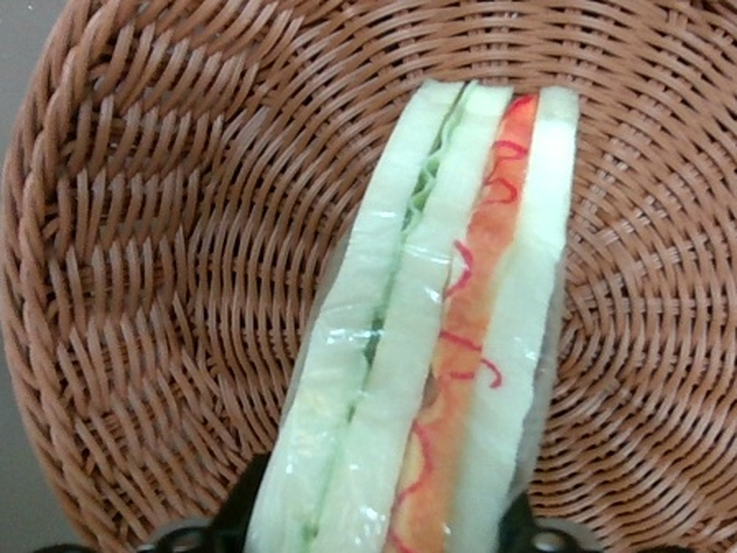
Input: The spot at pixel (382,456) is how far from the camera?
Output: About 12.4 cm from the camera.
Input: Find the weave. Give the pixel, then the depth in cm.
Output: (726,208), 18.5 cm
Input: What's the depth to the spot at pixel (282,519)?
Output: 12.1 cm.
